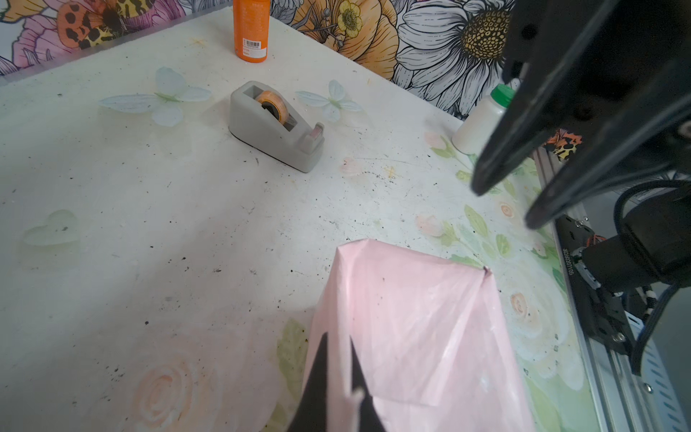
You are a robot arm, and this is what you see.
(1) Find the displacement vector from the gripper fingertips to the orange bottle, in inches, with components along the camera axes, x right, y down, z forward.
Solution: -5.7, -11.5, 11.8
(2) Determine where the tape dispenser lies with respect to the gripper's fingertips, reporting x, y, z in inches with camera axes x right, y down, z forward.
Solution: -3.1, -5.6, 7.4
